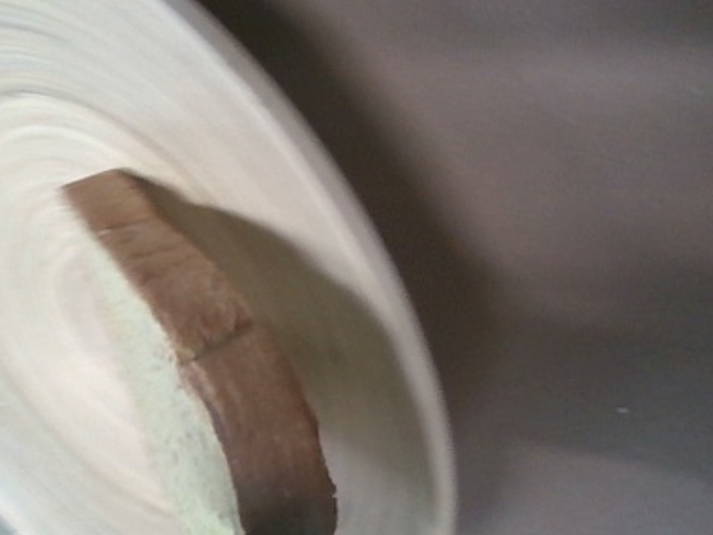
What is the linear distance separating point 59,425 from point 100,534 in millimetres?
55

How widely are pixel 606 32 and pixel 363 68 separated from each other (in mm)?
61

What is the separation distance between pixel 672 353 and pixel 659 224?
35 mm

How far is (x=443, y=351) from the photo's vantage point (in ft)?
0.714

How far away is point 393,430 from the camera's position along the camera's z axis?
0.194 m

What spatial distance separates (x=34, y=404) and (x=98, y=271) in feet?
0.503

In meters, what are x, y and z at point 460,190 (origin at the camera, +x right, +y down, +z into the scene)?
(0.027, -0.020, 0.192)

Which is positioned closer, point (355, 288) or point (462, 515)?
point (355, 288)

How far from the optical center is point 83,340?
291mm

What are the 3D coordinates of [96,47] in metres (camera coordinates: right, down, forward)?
(-0.069, -0.058, 0.193)

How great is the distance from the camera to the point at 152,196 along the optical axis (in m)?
0.227

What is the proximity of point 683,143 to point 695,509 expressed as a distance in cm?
10.3

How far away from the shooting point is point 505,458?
0.734 ft

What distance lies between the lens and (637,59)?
0.158m

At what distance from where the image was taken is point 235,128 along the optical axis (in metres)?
0.174

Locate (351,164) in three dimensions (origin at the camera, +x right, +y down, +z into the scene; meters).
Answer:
(-0.002, -0.028, 0.205)

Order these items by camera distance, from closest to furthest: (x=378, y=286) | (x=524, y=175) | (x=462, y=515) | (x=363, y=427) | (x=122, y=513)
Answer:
(x=378, y=286) → (x=524, y=175) → (x=363, y=427) → (x=462, y=515) → (x=122, y=513)

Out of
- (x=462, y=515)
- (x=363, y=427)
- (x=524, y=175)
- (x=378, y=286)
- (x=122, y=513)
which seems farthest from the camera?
(x=122, y=513)

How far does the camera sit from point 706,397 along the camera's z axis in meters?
0.182

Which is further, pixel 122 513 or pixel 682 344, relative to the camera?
pixel 122 513

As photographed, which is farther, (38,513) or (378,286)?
(38,513)

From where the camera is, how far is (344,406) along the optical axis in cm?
20.6
